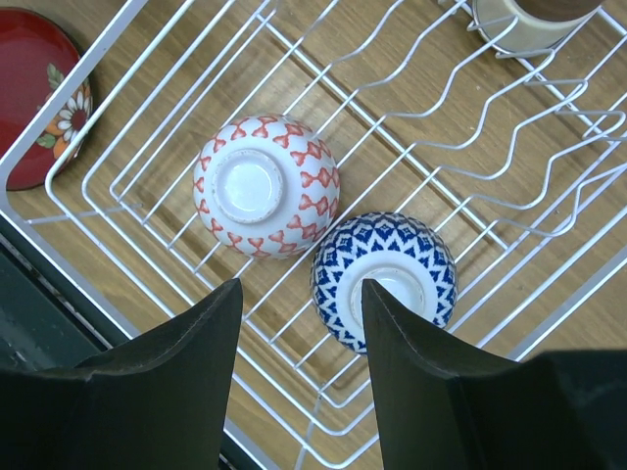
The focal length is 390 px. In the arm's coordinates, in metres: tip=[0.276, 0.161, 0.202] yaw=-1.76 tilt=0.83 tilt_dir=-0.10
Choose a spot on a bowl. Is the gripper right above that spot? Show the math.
Bowl: at (390, 249)
Going straight down, the gripper lands at: (326, 257)
Offset right in the image ≈ 0.045 m
Offset up in the image ≈ 0.006 m
Image right, in the arm's axes = (cos(yaw), sin(yaw)) = (cos(-1.76), sin(-1.76)) = (-0.188, -0.982)
Image up, in the arm's axes = (-sin(yaw), cos(yaw)) = (0.982, -0.188)
Move = offset right · image right + offset up · image up = 0.045 · (-0.188, -0.982) + 0.006 · (0.982, -0.188) = (-0.003, -0.045) m
New position = tip + move = (0.276, 0.161) + (-0.003, -0.045) = (0.273, 0.116) m
Distance to move = √((-0.003)² + (-0.045)²) = 0.045 m
Lined up (within 0.02 m)? 0.045 ≥ 0.02, so no
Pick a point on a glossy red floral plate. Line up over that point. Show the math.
Glossy red floral plate: at (37, 54)
Going straight down, the gripper lands at: (326, 257)
Offset right in the image ≈ -0.263 m
Offset up in the image ≈ 0.181 m
Image right, in the arm's axes = (cos(yaw), sin(yaw)) = (cos(-1.76), sin(-1.76)) = (-0.188, -0.982)
Image up, in the arm's axes = (-sin(yaw), cos(yaw)) = (0.982, -0.188)
Move = offset right · image right + offset up · image up = -0.263 · (-0.188, -0.982) + 0.181 · (0.982, -0.188) = (0.227, 0.224) m
New position = tip + move = (0.276, 0.161) + (0.227, 0.224) = (0.503, 0.385) m
Distance to move = √(0.227² + 0.224²) = 0.319 m
Already lined up (within 0.02 m)? 0.319 ≥ 0.02, so no
